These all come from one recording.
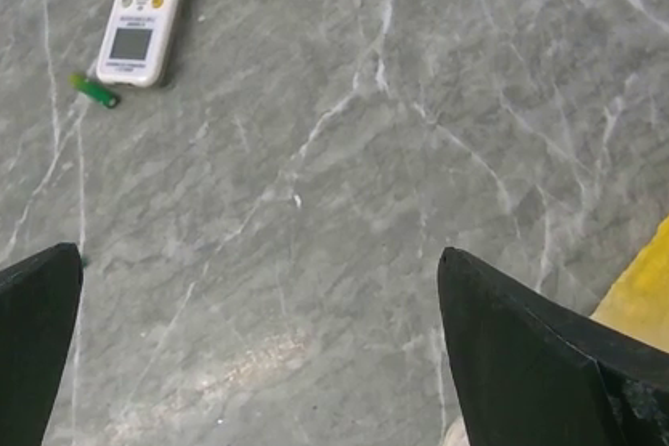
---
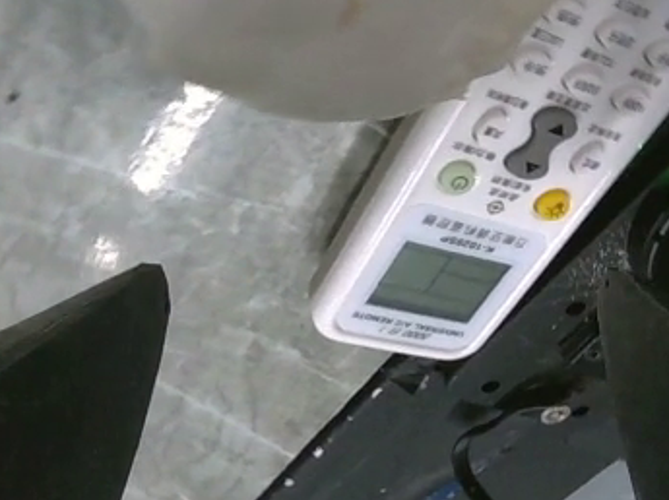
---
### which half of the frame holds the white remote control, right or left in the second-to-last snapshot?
left

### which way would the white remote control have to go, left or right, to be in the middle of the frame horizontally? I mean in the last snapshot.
left

